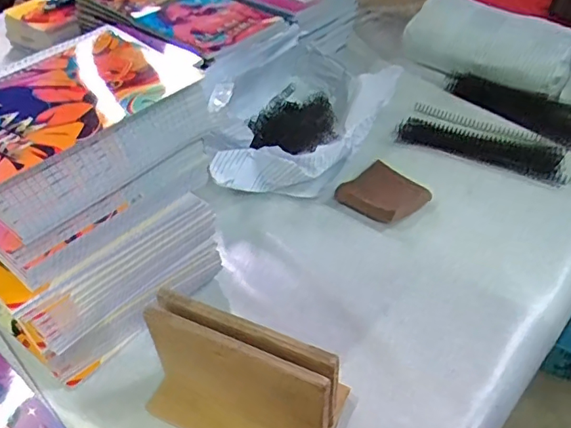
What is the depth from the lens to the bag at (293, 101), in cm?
68.7
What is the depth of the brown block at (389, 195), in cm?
63.2
